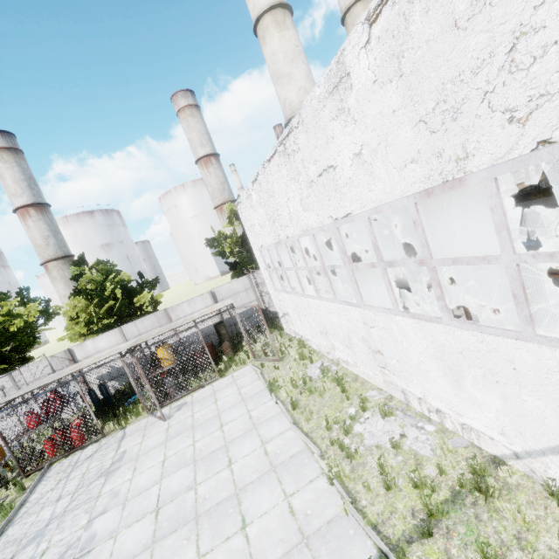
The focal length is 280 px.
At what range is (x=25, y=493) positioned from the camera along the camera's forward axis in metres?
9.87

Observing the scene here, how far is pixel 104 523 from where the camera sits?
7.31 m

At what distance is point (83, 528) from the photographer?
7453 millimetres

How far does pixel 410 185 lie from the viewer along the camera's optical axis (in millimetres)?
4695

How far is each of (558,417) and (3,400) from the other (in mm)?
17153

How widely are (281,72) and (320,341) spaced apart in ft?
54.9

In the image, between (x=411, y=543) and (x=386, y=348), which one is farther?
(x=386, y=348)

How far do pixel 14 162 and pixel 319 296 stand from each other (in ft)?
229

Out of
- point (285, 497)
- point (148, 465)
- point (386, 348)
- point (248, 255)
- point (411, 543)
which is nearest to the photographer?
point (411, 543)

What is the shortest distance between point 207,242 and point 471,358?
1955 centimetres

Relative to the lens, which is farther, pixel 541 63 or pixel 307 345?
pixel 307 345

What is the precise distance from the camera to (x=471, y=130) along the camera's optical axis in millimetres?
3545

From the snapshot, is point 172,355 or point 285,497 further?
point 172,355

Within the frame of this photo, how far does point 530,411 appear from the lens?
14.2 ft

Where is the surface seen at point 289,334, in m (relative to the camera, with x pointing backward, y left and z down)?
(-16.06, -0.58, 3.14)

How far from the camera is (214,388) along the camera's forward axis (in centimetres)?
1284

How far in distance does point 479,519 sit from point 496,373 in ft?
7.67

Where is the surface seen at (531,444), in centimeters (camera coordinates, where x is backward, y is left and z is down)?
(-452, -408, 266)

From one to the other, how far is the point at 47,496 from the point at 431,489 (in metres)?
12.0

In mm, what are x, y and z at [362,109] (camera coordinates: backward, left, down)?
(-4973, -1484, -3022)

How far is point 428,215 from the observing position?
35.0ft

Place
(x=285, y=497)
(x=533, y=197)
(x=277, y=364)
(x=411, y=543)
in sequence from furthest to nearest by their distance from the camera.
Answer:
(x=277, y=364) → (x=285, y=497) → (x=411, y=543) → (x=533, y=197)

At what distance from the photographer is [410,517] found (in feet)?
16.0
